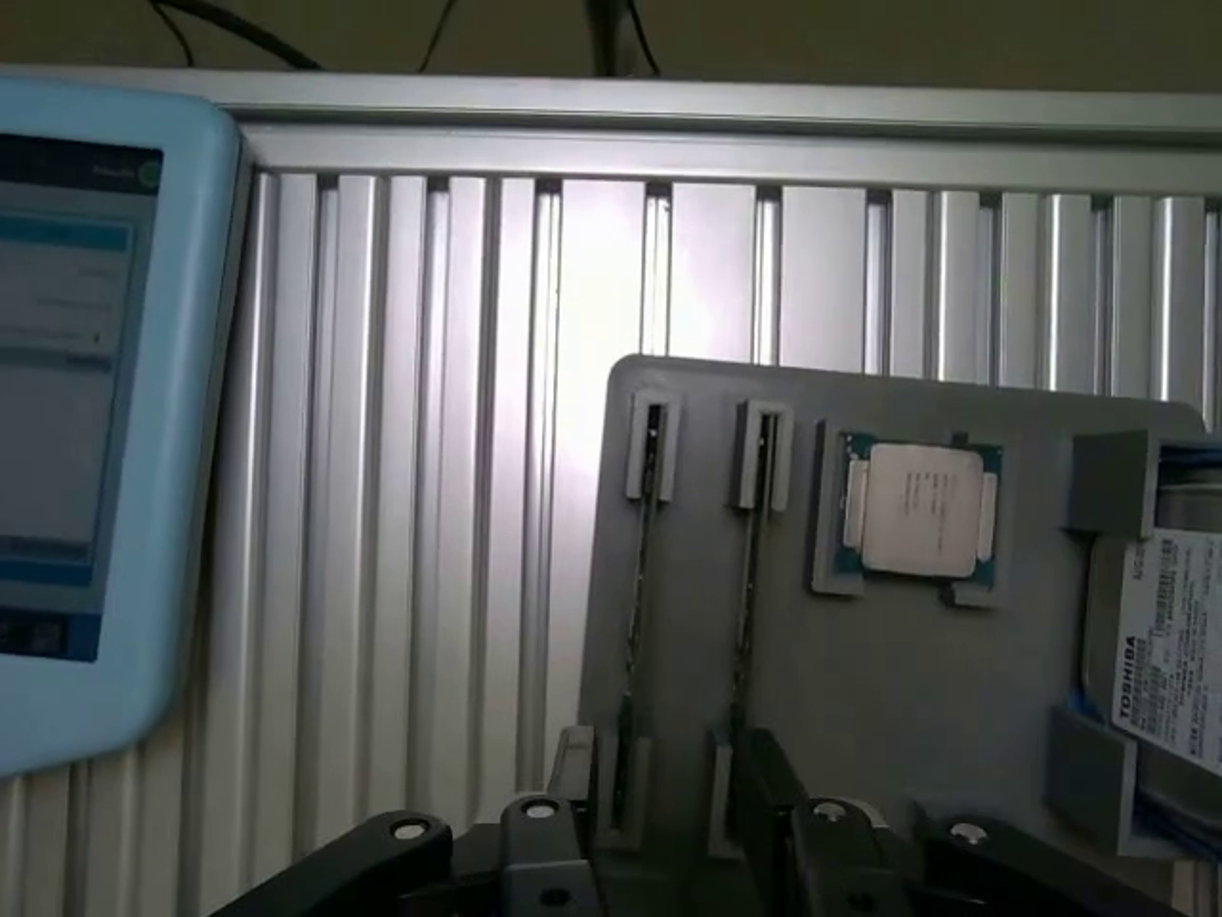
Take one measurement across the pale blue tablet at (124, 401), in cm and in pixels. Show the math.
Physical size ≈ 20.7 cm
Edge pixels: (124, 90), (124, 746)
Size in pixels = 746 − 90 = 656 px
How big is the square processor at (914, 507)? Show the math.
Physical size ≈ 5.0 cm
Edge pixels: (844, 501), (996, 516)
Size in pixels = √((996 − 844)² + (516 − 501)²) = 153 px
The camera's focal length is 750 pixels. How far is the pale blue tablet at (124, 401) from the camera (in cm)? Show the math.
Distance = focal length × physical size / size in pixels = 750 × 20.7 / 656 = 23.7 cm
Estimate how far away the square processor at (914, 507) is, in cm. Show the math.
Distance = focal length × physical size / size in pixels = 750 × 5.0 / 153 = 24.5 cm
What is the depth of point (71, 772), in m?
0.268
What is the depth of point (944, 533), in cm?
24.5
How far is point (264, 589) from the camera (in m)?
0.267
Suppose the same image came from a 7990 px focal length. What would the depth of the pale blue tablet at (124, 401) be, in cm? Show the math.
Distance = focal length × physical size / size in pixels = 7990 × 20.7 / 656 = 252.1 cm
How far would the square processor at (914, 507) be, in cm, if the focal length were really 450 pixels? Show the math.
Distance = focal length × physical size / size in pixels = 450 × 5.0 / 153 = 14.7 cm
